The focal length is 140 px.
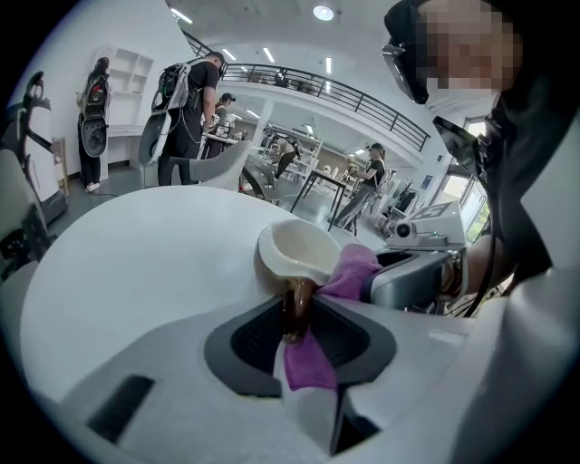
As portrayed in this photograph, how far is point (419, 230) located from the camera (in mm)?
131

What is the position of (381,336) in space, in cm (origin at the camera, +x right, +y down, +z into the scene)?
(4.4, 5.5, 5.3)

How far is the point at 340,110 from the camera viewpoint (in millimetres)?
3508

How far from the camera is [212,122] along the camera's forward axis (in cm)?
108.1

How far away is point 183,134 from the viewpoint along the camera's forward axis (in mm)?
815

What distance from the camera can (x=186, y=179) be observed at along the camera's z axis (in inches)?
26.08

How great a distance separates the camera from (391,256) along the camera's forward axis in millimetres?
141

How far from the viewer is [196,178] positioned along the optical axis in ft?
2.182

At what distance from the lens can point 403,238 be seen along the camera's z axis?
14.3cm

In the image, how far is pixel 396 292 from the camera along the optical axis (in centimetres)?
7.7
